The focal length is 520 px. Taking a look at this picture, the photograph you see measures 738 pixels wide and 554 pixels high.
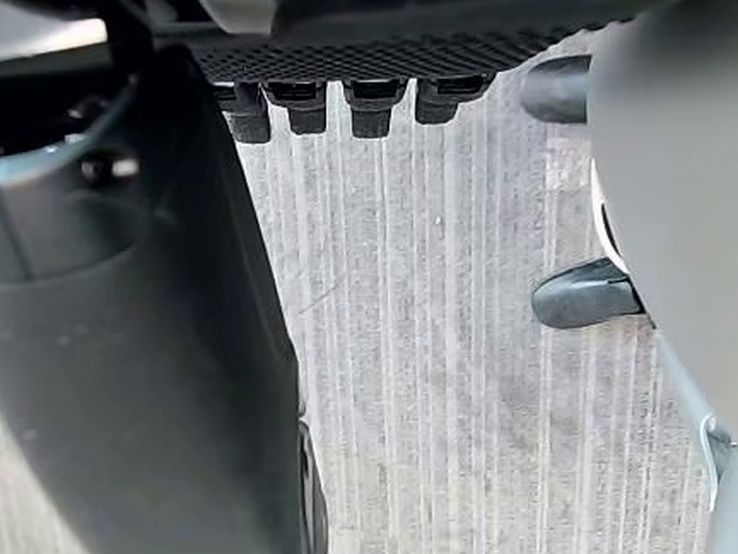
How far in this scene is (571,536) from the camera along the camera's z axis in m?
0.736

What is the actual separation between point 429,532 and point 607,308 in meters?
0.426

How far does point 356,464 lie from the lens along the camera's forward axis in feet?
2.627

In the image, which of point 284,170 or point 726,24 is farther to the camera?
point 284,170

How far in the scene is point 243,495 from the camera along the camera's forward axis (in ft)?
0.204

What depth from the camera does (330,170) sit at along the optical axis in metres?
0.681

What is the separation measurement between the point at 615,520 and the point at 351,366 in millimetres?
388

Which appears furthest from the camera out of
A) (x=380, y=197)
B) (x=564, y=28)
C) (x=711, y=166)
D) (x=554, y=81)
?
(x=380, y=197)

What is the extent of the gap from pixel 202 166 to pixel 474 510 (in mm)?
806

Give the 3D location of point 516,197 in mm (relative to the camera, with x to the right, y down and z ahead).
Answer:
(178, -97, 629)

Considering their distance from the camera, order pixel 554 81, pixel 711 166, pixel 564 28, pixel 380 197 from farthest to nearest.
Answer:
pixel 380 197, pixel 554 81, pixel 711 166, pixel 564 28

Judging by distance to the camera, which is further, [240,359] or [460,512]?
[460,512]

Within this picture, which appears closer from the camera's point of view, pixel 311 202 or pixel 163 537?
pixel 163 537

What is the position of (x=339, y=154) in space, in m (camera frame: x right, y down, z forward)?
(-0.040, -0.163, 0.672)

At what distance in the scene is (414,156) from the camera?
25.48 inches

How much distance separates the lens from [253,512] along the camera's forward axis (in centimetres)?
6.4

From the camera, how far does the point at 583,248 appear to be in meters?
0.626

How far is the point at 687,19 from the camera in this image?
78 millimetres

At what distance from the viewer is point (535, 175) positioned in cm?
61.6

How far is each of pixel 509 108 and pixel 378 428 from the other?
0.475 metres

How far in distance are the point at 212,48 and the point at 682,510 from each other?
0.803m

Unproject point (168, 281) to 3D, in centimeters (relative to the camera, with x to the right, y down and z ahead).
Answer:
(-2.0, 0.0, 5.1)

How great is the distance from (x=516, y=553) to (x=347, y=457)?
0.864 ft
